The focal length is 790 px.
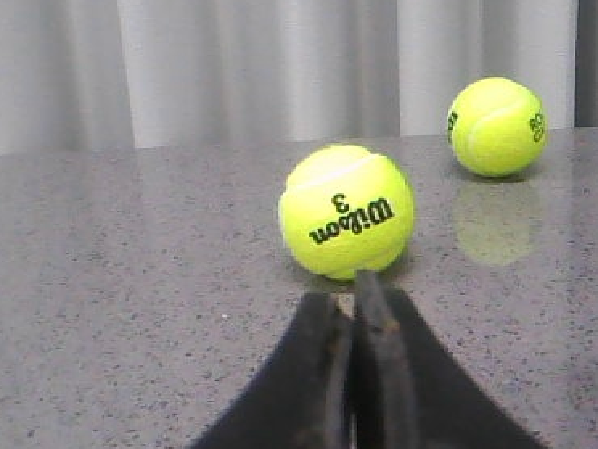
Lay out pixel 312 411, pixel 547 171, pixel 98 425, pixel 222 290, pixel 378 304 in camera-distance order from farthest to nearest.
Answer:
pixel 547 171, pixel 222 290, pixel 98 425, pixel 378 304, pixel 312 411

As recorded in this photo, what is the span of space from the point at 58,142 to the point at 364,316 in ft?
2.07

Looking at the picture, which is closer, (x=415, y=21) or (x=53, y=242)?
(x=53, y=242)

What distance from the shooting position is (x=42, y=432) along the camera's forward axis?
30.4cm

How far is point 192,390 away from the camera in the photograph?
32.0 cm

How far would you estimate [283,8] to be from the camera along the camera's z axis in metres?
0.63

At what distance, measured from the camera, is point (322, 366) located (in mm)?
96

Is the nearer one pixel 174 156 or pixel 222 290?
pixel 222 290

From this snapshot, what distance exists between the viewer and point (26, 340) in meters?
0.37

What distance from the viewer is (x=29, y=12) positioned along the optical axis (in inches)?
25.80

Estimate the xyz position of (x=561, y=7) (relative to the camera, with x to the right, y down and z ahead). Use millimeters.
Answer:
(209, -172, 605)

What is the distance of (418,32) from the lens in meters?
0.63

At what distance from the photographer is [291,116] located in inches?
26.26

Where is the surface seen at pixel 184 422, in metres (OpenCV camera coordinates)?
(-0.042, 0.072, 0.301)

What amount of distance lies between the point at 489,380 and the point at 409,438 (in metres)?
0.24

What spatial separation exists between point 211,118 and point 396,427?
24.36 inches

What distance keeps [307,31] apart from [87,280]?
0.30m

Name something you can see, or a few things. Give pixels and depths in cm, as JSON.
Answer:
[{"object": "ball", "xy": [344, 213], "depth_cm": 36.7}]
